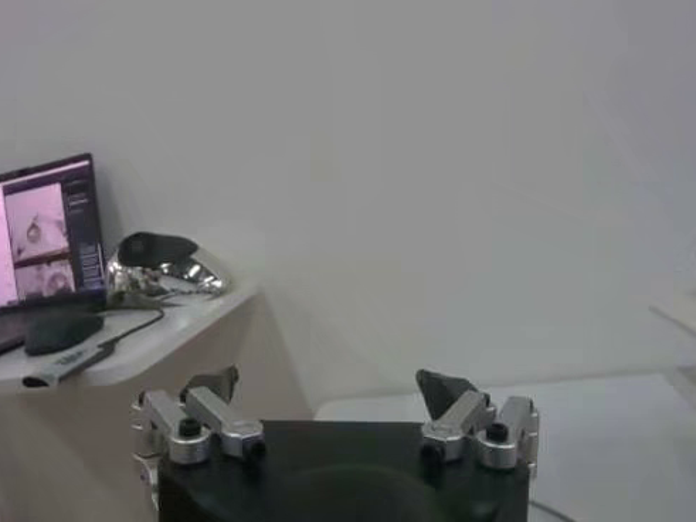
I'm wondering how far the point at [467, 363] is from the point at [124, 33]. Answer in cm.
approximately 73.1 cm
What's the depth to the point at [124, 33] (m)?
approximately 0.701 m
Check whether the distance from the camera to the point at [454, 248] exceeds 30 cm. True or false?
true
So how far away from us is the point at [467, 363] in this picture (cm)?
approximately 70.4 cm
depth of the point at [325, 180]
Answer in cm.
approximately 69.3 cm
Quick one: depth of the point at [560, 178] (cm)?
approximately 64.9 cm
